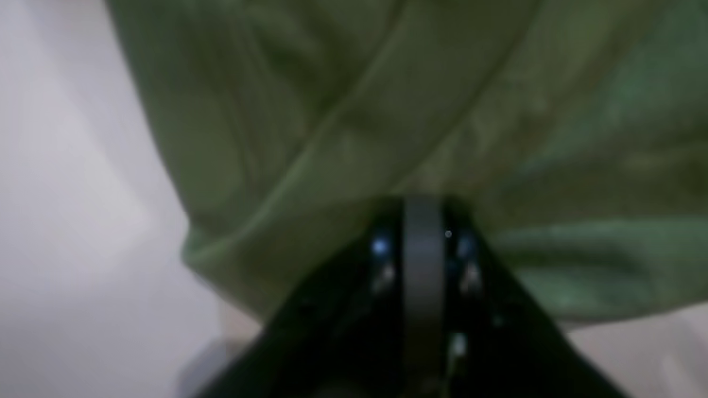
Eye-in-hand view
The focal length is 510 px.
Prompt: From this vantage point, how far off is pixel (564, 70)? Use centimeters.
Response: It's about 11.5 centimeters away.

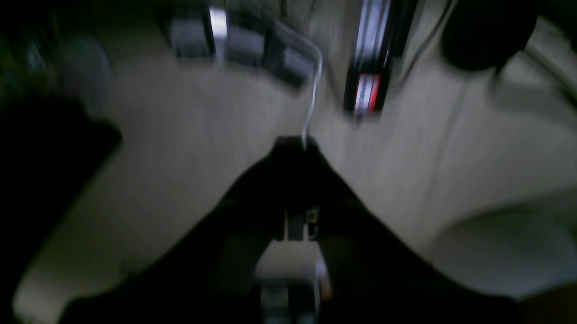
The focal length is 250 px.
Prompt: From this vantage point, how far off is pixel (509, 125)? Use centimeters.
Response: It's about 25.2 centimeters away.

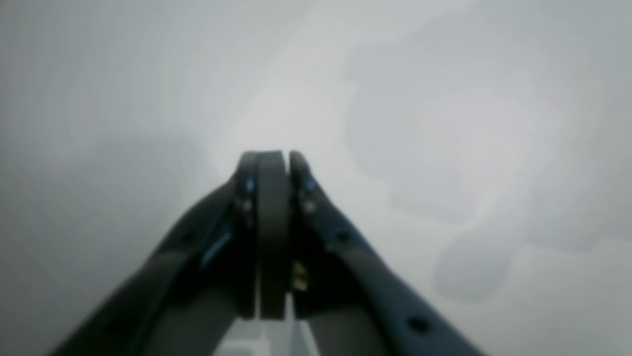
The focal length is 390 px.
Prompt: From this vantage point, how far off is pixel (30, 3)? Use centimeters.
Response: It's about 18.5 centimeters away.

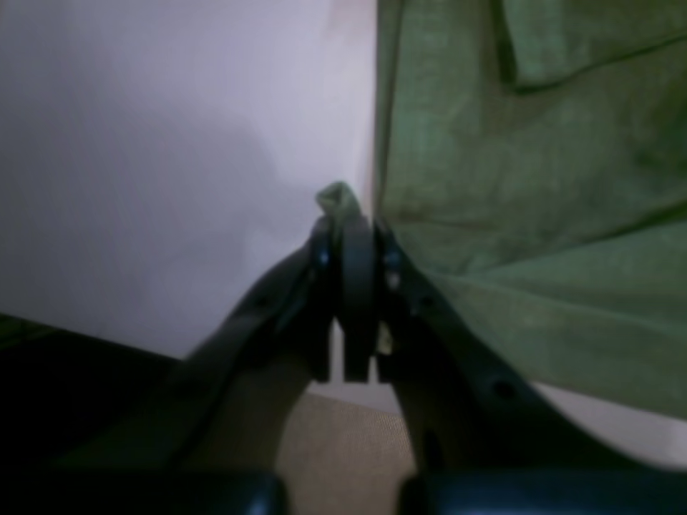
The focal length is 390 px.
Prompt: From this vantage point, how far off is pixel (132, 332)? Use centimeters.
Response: It's about 21.6 centimeters away.

